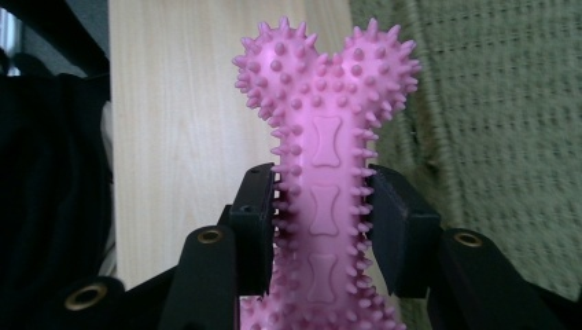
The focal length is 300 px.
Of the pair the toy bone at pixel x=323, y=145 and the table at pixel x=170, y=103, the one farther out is the table.
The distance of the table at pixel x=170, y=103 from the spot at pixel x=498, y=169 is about 290 millimeters.
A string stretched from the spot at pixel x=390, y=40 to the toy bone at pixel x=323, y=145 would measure 31 millimeters.
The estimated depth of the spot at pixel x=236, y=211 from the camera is 67 millimeters.
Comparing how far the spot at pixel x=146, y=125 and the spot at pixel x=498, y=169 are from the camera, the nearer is the spot at pixel x=498, y=169.
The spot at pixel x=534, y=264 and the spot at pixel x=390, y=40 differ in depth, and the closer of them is the spot at pixel x=390, y=40.
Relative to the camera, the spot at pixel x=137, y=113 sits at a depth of 285 millimeters.
